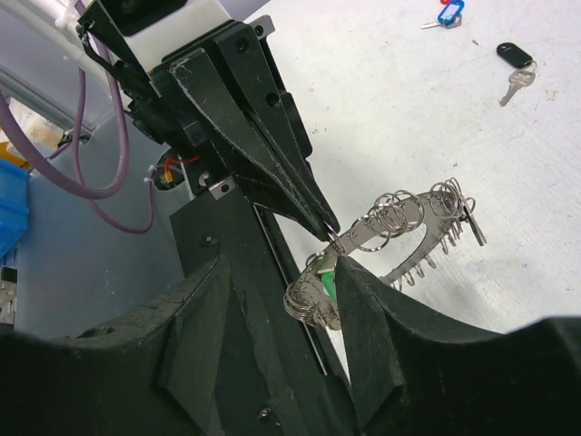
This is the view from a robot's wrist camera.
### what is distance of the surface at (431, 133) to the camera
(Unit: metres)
0.438

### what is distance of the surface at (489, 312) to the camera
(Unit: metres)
0.338

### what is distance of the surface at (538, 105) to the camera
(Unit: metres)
0.396

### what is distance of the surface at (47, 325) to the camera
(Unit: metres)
0.603

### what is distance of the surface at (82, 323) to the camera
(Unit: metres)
0.568

